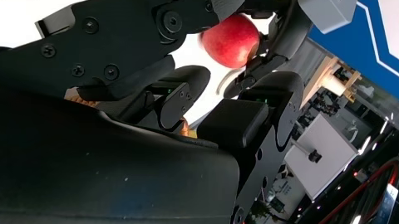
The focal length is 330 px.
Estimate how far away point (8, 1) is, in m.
0.21
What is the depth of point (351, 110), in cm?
423.2
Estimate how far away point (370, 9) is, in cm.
96.4
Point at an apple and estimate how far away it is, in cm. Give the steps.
Pixel: (231, 43)
Edges: (213, 59), (251, 21)
Apparent span = sqrt((251 - 213)**2 + (59 - 21)**2) = 54 px
Real span ~ 7.4 cm
Depth = focal length * real span / apparent span = 330 * 7.4 / 54 = 45.2 cm
